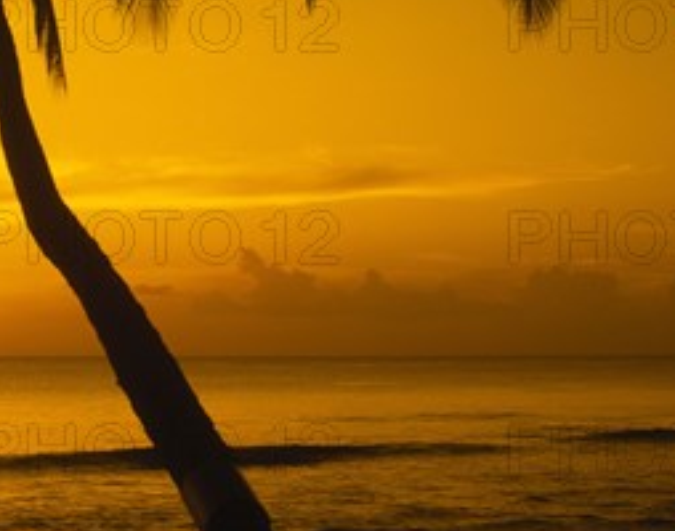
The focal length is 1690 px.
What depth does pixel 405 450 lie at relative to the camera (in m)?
62.8

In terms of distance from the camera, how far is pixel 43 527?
36.6 m

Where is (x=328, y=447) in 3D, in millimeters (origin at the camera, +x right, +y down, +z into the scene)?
(-382, 7006, 65577)

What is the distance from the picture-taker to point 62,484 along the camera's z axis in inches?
1864

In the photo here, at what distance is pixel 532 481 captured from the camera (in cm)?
4834

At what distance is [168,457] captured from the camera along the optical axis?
339 inches

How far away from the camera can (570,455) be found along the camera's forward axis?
6012 centimetres

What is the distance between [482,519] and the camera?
38064mm

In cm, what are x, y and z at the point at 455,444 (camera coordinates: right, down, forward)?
(453, 690, 6593)

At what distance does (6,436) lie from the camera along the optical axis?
74.3 meters

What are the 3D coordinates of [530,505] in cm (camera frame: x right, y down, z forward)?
(459, 575, 4110)

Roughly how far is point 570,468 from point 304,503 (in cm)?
1374

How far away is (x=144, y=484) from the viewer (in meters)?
47.2

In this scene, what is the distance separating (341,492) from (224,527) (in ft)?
124
